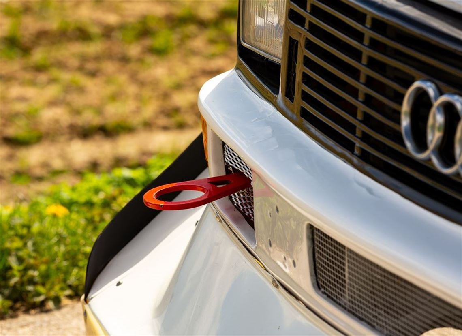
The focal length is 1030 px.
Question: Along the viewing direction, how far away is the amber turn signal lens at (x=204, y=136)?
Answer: roughly 1.63 meters

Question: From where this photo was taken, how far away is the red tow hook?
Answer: roughly 1.54 meters

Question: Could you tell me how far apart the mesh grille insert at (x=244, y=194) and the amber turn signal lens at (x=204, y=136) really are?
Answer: roughly 0.12 meters

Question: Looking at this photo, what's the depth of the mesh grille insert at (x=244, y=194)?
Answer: roughly 1.58 meters

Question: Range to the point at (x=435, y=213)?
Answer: roughly 1.25 meters

